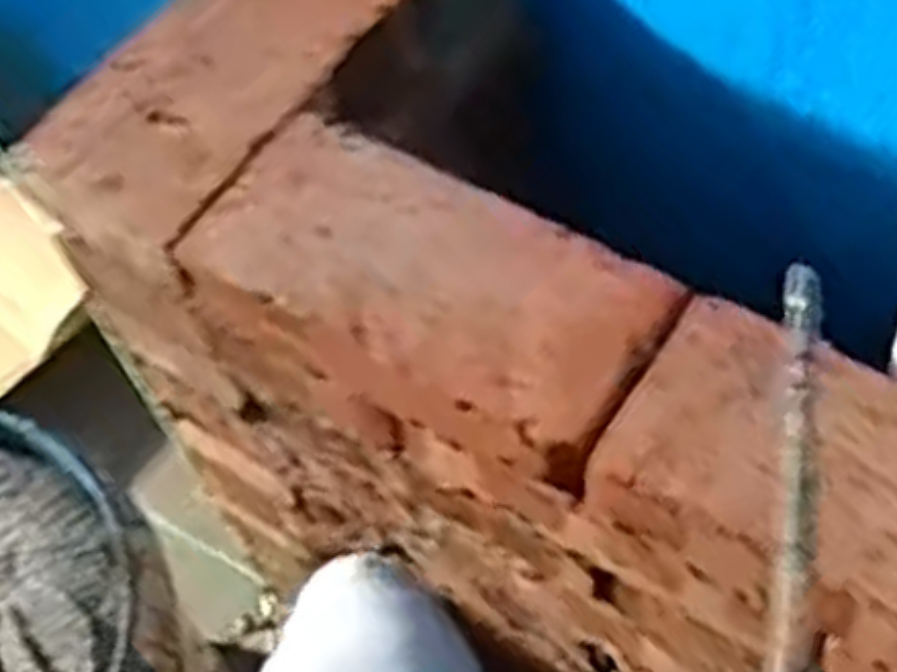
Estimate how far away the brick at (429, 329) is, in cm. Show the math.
Edge pixels: (207, 209), (619, 405)
True span: about 22.2 cm
Apparent span = sqrt((619 - 207)^2 + (405 - 209)^2) = 456 px
Focal length: about 1350 px
Distance from the camera = focal length * true span / apparent span = 1350 * 22.2 / 456 = 65.7 cm
